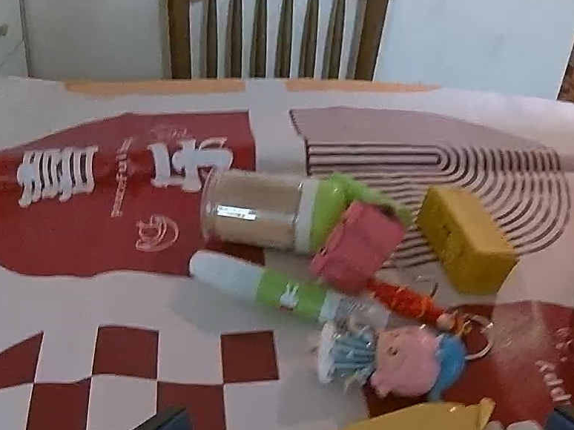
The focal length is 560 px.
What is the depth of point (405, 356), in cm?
25.4
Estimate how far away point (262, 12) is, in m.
1.032
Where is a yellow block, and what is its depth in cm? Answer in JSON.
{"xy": [469, 240], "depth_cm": 31.3}
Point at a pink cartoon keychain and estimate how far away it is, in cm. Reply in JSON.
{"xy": [413, 366], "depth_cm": 25.3}
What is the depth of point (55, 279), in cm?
28.6
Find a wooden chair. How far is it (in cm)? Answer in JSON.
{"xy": [276, 21], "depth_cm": 106.1}
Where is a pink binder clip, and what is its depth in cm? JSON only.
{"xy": [354, 244], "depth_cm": 30.1}
